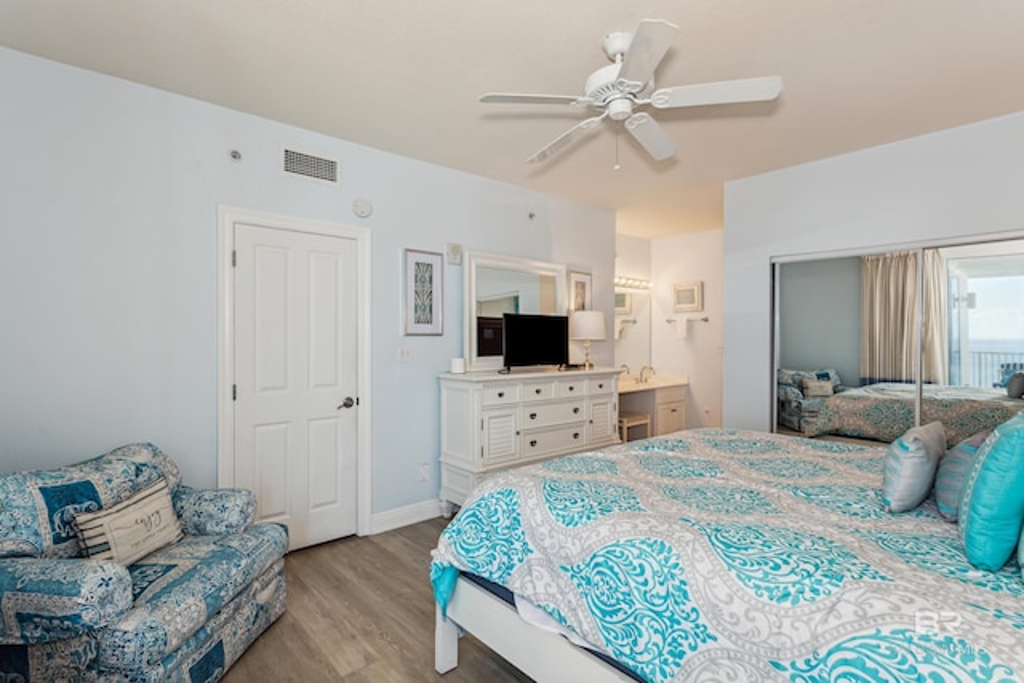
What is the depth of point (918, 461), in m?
1.563
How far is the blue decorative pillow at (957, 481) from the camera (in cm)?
151.5
